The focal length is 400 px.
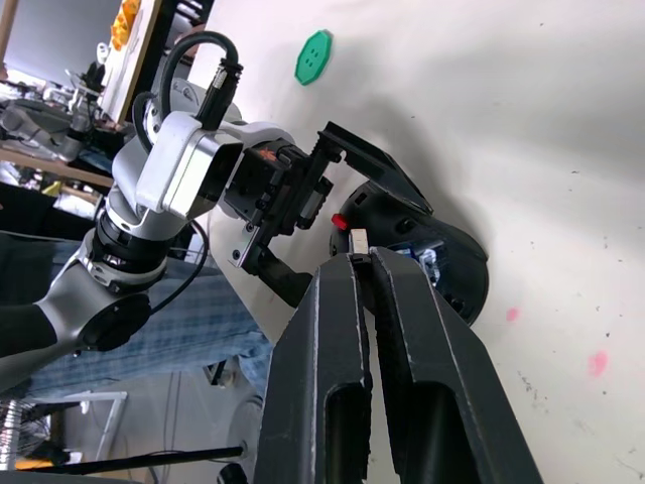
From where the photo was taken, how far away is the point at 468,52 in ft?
0.721

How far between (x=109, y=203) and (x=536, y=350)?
299mm

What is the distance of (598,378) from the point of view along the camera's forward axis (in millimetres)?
146

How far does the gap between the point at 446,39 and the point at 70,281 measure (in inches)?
13.32

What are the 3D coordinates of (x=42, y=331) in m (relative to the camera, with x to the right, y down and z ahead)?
(-0.223, 0.075, 0.315)

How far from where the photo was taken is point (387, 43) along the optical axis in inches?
10.81

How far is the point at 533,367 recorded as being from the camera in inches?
6.44

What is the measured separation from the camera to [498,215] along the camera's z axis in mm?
189

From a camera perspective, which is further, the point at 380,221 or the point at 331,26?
the point at 331,26

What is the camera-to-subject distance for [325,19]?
0.347 metres

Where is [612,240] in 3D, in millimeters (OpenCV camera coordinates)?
(111, 1, 150)

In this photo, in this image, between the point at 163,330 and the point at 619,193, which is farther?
the point at 163,330

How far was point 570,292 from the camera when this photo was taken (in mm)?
158

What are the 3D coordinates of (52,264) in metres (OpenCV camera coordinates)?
(-0.395, 0.040, 0.580)

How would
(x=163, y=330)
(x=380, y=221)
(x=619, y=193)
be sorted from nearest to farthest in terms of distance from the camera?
1. (x=619, y=193)
2. (x=380, y=221)
3. (x=163, y=330)

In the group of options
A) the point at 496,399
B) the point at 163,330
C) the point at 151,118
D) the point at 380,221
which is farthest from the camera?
the point at 163,330

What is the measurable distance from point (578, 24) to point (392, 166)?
0.334 ft

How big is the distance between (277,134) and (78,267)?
21.8 centimetres

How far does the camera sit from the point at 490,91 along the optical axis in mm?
204

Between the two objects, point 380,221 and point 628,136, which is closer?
point 628,136

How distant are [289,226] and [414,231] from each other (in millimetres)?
88

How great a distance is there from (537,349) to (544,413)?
25 mm

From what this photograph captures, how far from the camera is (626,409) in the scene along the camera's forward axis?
13.8 cm
